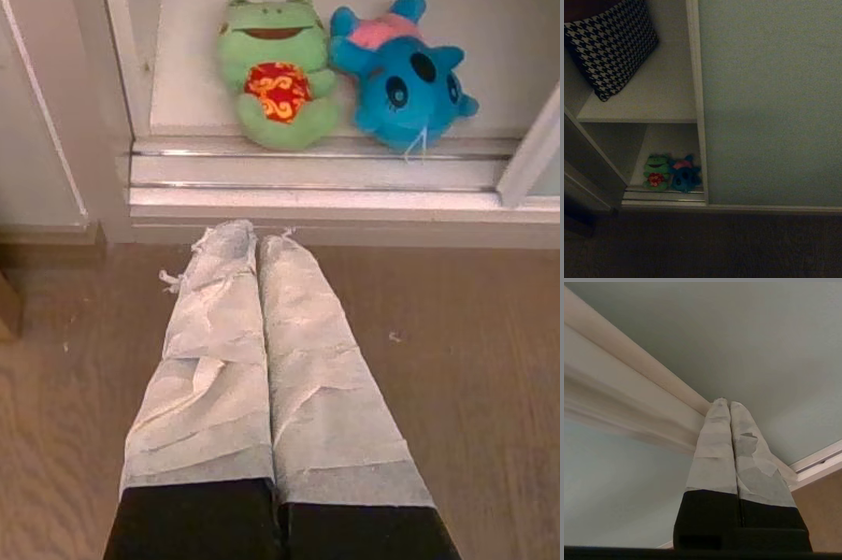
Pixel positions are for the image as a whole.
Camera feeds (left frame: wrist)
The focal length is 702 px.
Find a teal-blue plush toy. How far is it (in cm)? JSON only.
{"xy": [403, 82], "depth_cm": 69.1}
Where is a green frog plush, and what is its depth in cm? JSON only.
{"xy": [277, 73], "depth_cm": 72.8}
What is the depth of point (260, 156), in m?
0.782
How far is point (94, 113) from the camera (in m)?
0.597
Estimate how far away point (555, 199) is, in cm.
74.1
